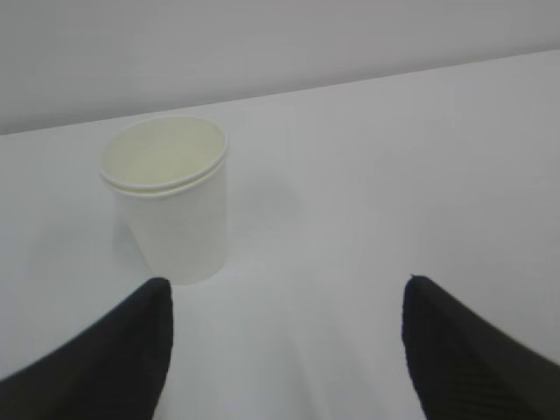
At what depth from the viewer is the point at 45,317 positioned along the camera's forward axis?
0.26 metres

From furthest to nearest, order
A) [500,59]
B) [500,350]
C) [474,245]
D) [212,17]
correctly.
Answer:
1. [500,59]
2. [212,17]
3. [474,245]
4. [500,350]

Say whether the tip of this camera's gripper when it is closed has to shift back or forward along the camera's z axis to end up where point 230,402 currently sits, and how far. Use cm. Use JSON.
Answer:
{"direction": "forward", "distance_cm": 9.5}

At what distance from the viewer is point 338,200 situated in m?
0.34

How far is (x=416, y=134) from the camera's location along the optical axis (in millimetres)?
412

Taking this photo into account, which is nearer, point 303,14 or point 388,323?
point 388,323

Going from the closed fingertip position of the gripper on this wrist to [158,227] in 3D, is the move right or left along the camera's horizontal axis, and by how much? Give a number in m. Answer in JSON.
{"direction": "left", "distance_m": 0.069}

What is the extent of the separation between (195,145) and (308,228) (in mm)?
101

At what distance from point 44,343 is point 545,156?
40.4 centimetres

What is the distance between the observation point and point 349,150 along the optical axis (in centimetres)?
39.5

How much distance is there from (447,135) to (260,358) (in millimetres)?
284

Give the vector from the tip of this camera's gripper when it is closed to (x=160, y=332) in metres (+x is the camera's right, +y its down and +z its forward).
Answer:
(-0.032, 0.003, -0.011)

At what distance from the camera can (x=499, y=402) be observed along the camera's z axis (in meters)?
0.07

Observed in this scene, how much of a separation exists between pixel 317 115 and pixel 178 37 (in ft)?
0.53

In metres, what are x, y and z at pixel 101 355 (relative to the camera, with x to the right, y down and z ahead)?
(-0.033, 0.030, 0.080)

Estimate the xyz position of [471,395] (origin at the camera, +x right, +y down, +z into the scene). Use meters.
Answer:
(0.036, 0.037, 0.081)

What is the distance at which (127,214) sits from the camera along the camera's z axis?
23.9 centimetres

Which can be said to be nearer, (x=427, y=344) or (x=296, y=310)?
(x=427, y=344)

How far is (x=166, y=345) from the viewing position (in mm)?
115

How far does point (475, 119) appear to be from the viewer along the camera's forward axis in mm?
432

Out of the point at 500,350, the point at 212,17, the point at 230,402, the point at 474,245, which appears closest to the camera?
the point at 500,350

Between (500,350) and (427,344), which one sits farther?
(427,344)

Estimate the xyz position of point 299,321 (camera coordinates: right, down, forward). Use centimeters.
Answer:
(1.1, 7.3, 25.1)

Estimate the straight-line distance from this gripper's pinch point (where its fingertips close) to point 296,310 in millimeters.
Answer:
142

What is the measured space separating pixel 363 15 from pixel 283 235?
0.995 ft

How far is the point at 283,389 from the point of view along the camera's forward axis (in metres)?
0.22

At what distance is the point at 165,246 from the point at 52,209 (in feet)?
0.47
